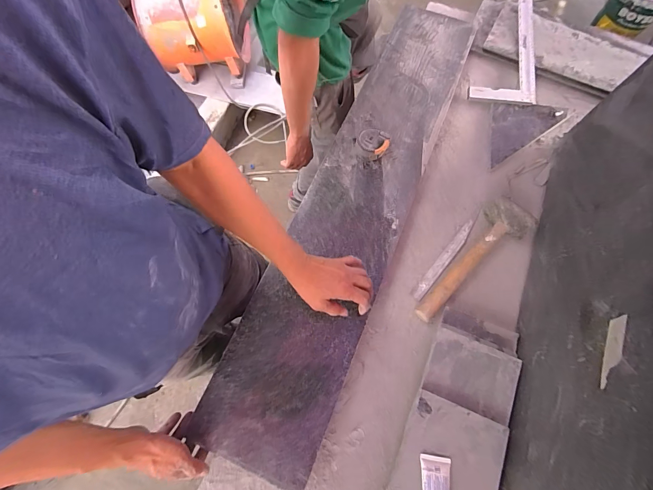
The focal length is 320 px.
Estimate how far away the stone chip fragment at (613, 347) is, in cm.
40.3
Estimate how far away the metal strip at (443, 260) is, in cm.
69.4
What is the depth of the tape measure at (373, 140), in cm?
72.2
